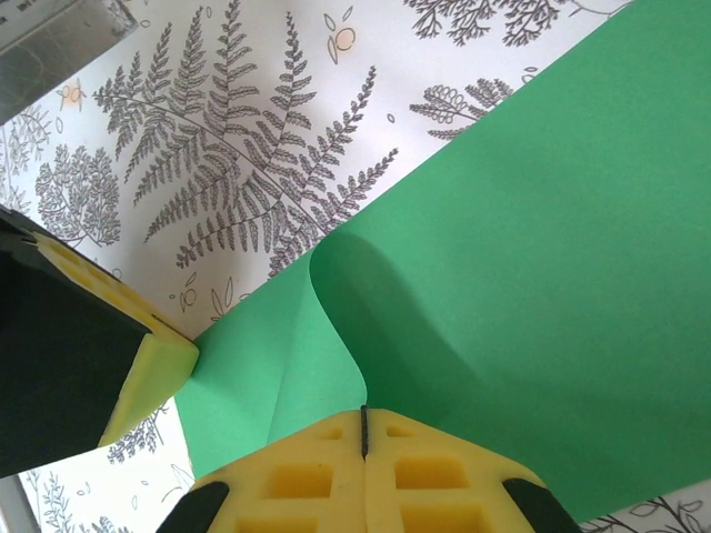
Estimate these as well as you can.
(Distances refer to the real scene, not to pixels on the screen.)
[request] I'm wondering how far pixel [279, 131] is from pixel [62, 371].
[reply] approx. 9.5 cm
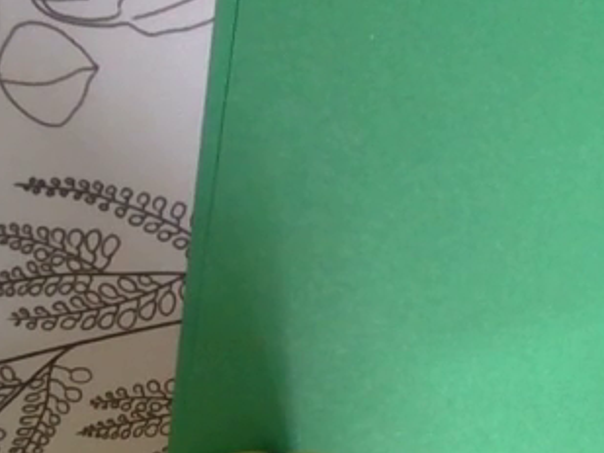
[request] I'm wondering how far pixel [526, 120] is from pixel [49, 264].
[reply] approx. 5.8 cm
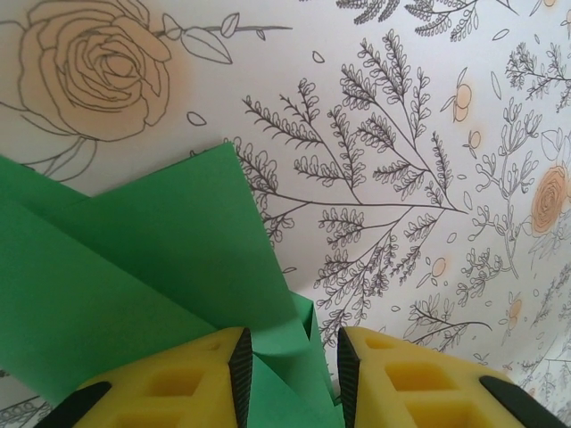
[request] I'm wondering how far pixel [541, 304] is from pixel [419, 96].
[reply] approx. 18.9 cm
